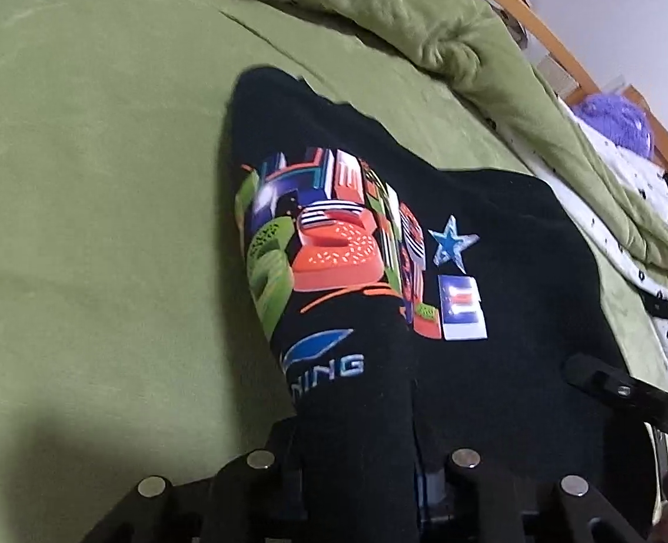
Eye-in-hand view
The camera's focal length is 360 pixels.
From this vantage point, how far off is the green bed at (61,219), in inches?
5.5 in

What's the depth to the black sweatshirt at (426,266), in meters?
0.183 m

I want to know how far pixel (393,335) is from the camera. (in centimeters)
10.9 cm

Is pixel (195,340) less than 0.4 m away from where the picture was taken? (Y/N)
Y

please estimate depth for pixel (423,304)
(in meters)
0.168 m

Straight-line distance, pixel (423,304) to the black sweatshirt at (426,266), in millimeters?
24 mm

